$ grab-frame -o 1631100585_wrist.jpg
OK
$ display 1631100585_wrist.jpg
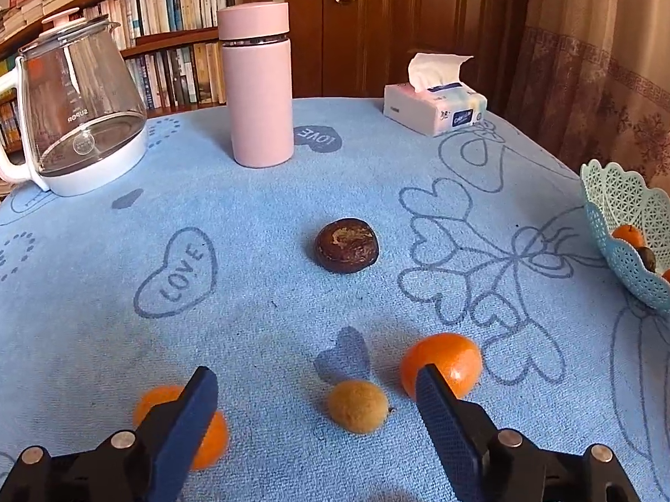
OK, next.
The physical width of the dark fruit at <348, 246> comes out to 0.041 m.
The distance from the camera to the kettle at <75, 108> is 0.254 m.
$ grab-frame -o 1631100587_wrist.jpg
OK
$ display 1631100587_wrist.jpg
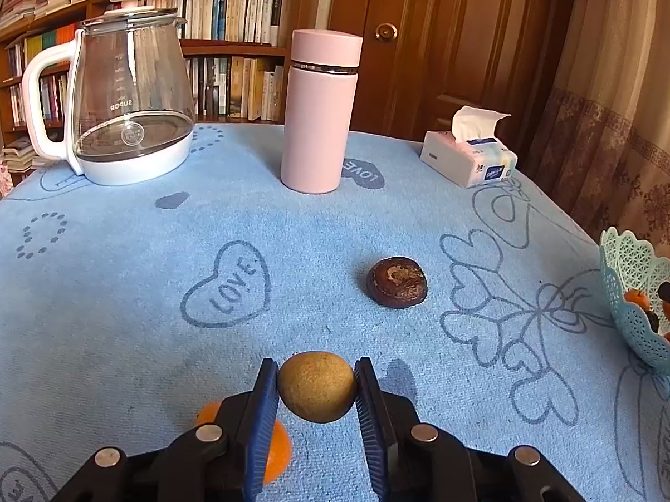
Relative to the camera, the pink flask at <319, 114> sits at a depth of 0.285 m.
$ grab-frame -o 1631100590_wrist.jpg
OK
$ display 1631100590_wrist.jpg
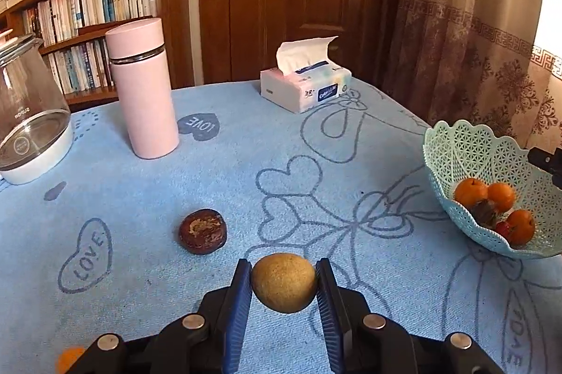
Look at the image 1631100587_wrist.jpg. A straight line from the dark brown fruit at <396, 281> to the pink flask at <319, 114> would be 0.171 m long.
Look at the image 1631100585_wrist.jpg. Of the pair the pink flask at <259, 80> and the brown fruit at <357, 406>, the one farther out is the pink flask.
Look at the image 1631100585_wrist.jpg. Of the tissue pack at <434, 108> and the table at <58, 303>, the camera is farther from the tissue pack.
